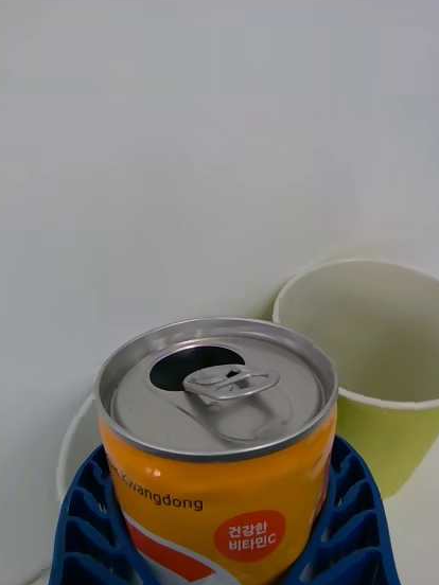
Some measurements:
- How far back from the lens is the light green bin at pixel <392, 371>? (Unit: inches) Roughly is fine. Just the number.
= 20
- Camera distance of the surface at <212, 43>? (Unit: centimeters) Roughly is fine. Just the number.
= 30
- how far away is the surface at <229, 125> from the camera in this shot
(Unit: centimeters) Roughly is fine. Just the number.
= 33
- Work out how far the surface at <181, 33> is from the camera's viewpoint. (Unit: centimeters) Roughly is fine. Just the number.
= 28
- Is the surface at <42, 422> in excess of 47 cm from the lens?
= Nope
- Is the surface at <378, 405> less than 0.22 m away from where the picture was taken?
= Nope
